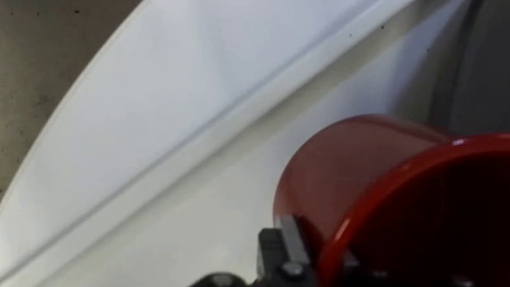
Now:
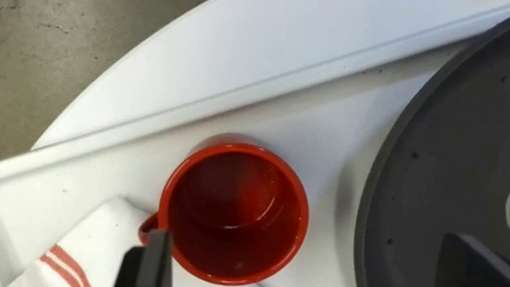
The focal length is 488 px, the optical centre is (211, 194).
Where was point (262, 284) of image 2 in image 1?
out of view
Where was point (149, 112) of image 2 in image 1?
[109, 187]
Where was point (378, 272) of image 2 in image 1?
hidden
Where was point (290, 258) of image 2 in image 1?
out of view
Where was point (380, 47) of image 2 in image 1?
out of view
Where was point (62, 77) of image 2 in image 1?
out of view
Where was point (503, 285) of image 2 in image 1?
on the gripper
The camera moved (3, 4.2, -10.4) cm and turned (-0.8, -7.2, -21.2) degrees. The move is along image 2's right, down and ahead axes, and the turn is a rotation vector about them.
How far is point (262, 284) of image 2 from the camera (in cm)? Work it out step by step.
Match in image 1: out of view, so can't triangulate
Depth by eye ≈ 40.2 cm
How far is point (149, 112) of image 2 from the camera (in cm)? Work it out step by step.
Match in image 1: (109, 187)
Lens distortion: small
Without the rotation = (109, 187) rotated by (0.8, 7.2, 21.2) degrees = (181, 156)
Shift in y = 156 - 112 = 44 px
Pixels from centre = 156 - 194 = -38 px
Depth = (focal length × move down - pixels from centre × move ahead) / shift = (488 × 4.2 - (-38) × (-10.4)) / 44 = (2049.6 - 395.2) / 44 = 1654.4 / 44 = 37.6 cm
